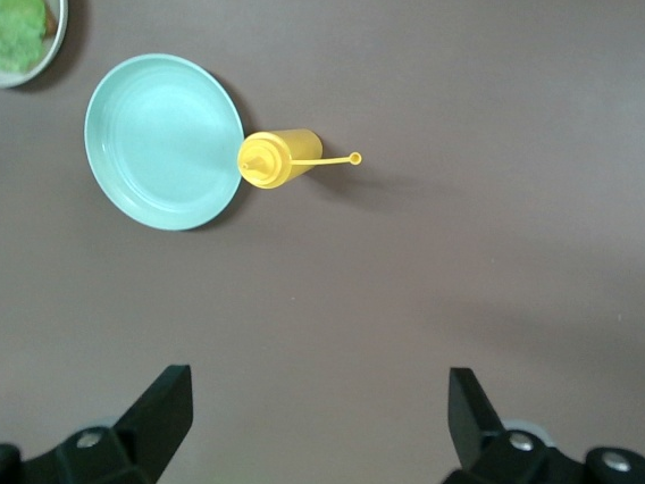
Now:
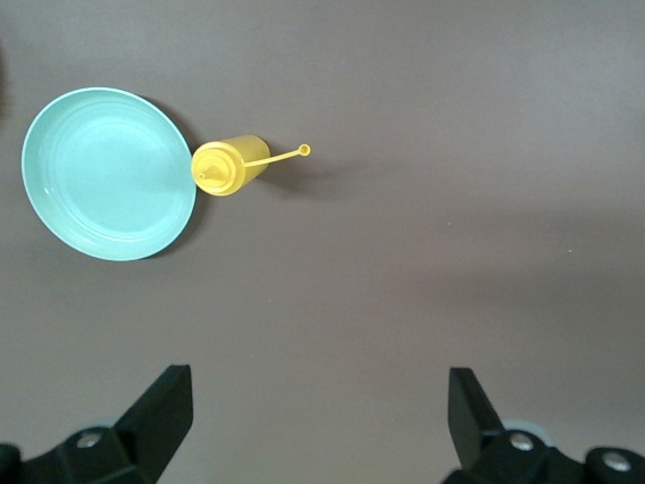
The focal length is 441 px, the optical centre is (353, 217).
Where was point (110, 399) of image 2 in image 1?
[122, 357]
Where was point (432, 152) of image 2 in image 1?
[490, 183]
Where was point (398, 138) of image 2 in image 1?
[457, 161]
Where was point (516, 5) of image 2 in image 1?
[616, 43]
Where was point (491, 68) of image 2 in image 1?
[573, 107]
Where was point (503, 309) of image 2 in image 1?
[532, 363]
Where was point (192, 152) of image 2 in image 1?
[244, 137]
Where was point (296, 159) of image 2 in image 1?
[346, 165]
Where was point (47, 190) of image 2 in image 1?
[104, 146]
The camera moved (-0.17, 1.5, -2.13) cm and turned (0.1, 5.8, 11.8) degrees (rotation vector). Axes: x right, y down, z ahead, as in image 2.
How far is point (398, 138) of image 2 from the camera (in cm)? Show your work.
In image 1: (457, 161)
Lens distortion: small
With the camera's turn undone = (457, 161) rotated by (-0.1, -5.8, -11.8) degrees = (398, 148)
Parallax in y = 148 − 138 = 10 px
Pixels from centre = 148 − 217 = -69 px
Depth = (focal length × move down − pixels from centre × move ahead) / parallax = (441 × 1.5 − (-69) × (-2.13)) / 10 = (661.5 − 146.97) / 10 = 514.53 / 10 = 51.5 cm
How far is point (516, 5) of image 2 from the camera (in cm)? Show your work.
In image 1: (616, 43)
Lens distortion: small
With the camera's turn undone = (616, 43) rotated by (-0.1, -5.8, -11.8) degrees = (521, 9)
Parallax in x = 521 − 516 = 5 px, too small to triangulate
Depth ≈ 47.5 cm
